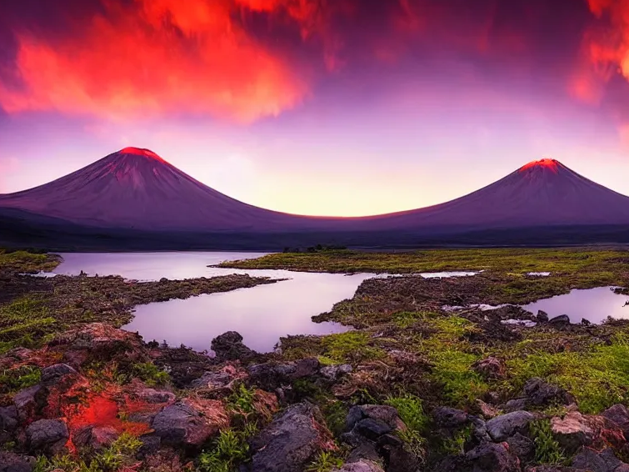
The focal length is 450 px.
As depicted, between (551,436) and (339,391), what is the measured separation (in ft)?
10.4

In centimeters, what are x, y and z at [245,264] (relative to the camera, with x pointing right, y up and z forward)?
(-749, -322, 5092)

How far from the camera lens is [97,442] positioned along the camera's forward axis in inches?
229

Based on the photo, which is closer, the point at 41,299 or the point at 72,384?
the point at 72,384

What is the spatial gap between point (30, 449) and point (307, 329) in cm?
1074

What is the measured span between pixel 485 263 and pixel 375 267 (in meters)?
10.5

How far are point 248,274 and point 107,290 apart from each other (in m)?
14.0

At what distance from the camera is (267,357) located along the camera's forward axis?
11241 millimetres

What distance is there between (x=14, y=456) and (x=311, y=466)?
11.1 ft

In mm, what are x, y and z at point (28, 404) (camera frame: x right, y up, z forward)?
(-3732, -2226, 6334)

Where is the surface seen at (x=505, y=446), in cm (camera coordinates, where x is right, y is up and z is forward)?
(241, -266, 551)

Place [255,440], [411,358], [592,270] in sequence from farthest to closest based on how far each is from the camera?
[592,270] > [411,358] > [255,440]

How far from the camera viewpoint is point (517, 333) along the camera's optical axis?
1229cm

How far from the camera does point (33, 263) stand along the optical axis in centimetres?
4543

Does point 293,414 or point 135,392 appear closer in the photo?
point 293,414

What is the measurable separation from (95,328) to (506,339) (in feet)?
31.7

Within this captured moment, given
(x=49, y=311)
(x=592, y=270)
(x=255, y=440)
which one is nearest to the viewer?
(x=255, y=440)

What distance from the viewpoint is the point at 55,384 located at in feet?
21.8

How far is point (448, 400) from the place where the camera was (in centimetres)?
756

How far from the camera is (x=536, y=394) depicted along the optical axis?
7.09 m

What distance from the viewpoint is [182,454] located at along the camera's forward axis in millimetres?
5795

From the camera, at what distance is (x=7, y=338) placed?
1210 centimetres

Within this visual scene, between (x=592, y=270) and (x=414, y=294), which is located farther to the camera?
(x=592, y=270)
